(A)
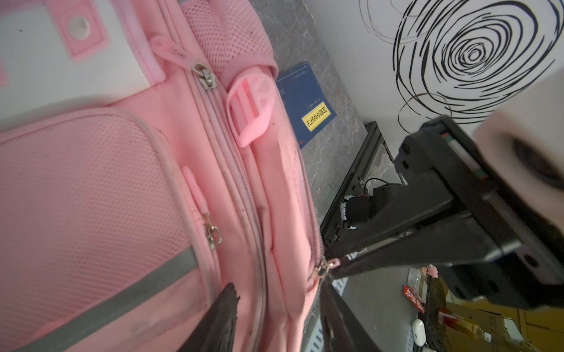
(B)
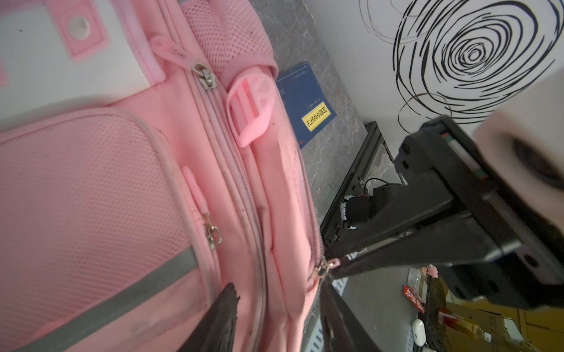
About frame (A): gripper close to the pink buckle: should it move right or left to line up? left
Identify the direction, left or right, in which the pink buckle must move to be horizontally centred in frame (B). right
